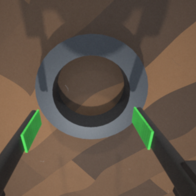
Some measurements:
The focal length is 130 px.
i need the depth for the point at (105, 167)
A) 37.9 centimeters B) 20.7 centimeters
B
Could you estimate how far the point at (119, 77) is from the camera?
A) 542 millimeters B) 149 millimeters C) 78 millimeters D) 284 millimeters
B
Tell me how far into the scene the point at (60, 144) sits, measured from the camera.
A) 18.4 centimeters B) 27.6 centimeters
A
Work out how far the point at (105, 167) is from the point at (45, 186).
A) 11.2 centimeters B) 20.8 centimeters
A
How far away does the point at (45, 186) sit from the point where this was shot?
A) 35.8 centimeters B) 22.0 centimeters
B
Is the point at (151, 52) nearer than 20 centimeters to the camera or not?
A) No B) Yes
B
